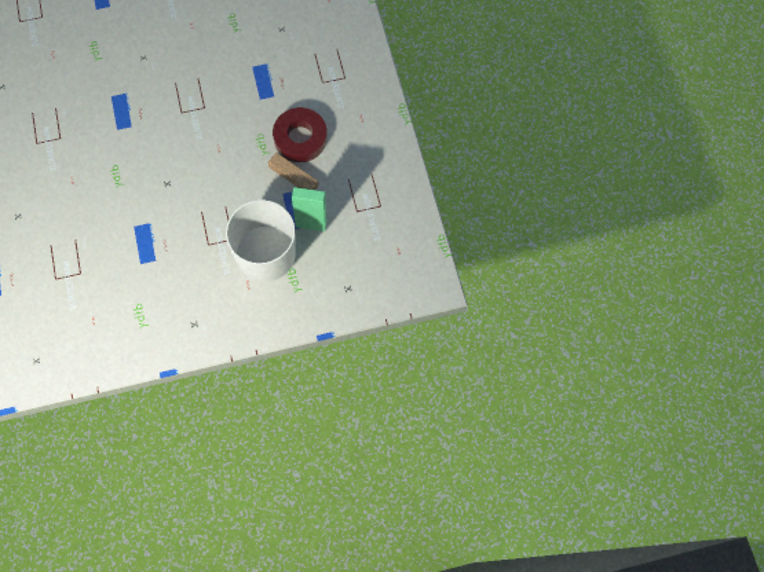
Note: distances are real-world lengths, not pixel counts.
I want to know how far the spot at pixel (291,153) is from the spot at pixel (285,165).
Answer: 2 centimetres
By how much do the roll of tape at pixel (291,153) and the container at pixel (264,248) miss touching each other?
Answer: 9 centimetres
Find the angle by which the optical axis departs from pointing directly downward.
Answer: 18 deg
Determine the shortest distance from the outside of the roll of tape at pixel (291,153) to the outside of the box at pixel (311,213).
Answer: 8 centimetres
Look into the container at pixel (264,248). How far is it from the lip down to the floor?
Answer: 7 centimetres
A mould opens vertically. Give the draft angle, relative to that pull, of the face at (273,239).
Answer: 90 deg
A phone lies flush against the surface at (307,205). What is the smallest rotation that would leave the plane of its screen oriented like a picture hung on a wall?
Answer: 2 deg
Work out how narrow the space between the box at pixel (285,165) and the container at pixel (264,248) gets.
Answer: 6 centimetres
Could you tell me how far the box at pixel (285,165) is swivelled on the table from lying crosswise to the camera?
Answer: 36 deg
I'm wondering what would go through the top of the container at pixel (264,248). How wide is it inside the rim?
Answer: 8 centimetres
